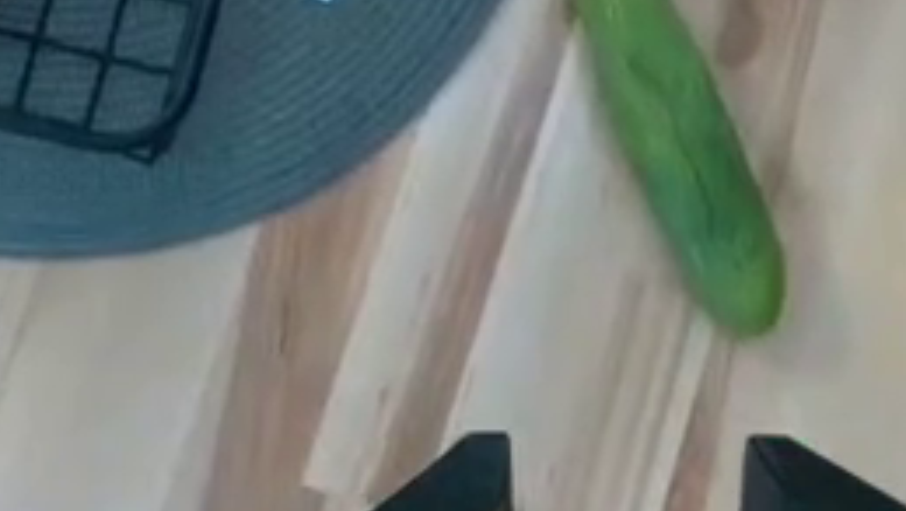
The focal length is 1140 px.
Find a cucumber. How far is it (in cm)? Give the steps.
Position in the image: (680, 141)
Endpoints: (626, 155), (726, 112)
Size in the image = √((726 − 626)² + (155 − 112)²) = 109 px
True size ≈ 3.9 cm
Distance = focal length × true size / size in the image = 1140 × 3.9 / 109 = 40.8 cm
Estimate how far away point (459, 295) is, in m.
0.425
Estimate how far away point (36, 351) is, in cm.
40.2
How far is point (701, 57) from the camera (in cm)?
41.9
